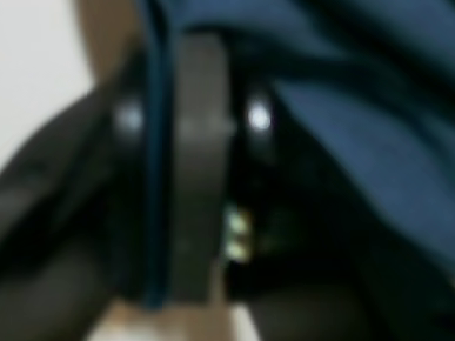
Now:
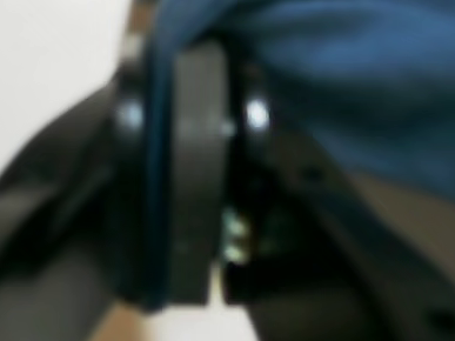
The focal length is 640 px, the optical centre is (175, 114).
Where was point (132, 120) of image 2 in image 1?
on the gripper
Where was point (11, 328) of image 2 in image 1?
on the gripper
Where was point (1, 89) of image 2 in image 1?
out of view
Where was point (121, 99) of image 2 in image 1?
on the gripper
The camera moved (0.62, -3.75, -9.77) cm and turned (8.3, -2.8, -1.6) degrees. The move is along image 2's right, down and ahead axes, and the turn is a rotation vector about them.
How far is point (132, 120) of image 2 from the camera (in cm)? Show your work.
Same point in image 1: it moves with the camera, so can't triangulate
Depth ≈ 9.7 cm
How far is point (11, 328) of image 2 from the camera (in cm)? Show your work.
Same point in image 1: it moves with the camera, so can't triangulate
Depth ≈ 7.0 cm
